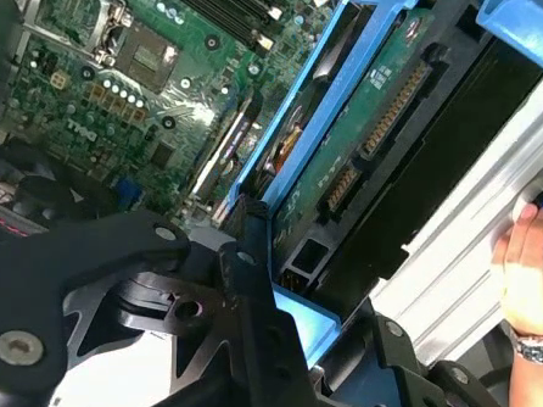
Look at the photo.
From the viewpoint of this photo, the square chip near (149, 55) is 38.2 centimetres away.
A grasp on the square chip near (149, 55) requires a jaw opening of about 4.1 centimetres.
